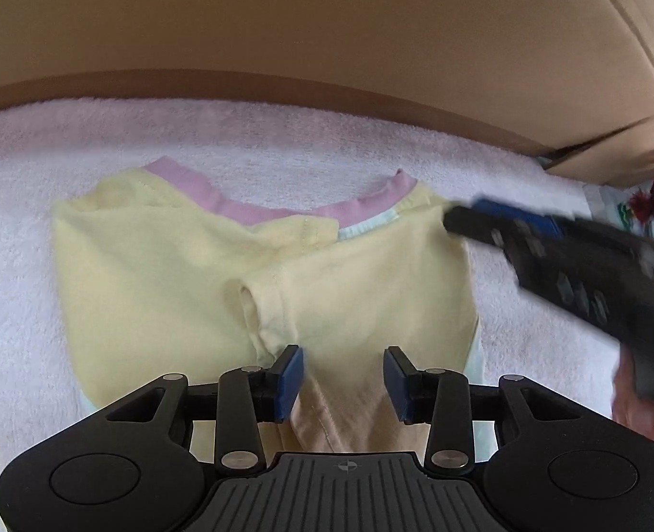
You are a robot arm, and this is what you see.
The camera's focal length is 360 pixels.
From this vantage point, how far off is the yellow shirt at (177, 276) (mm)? About 140mm from the camera.
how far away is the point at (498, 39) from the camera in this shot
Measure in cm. 12.4cm or so.
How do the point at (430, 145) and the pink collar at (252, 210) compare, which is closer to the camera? The pink collar at (252, 210).
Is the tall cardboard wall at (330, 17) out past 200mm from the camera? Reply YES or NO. NO.
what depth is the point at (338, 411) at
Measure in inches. Maybe 6.0in.
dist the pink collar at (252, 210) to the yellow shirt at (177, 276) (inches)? Roughly 1.8in.
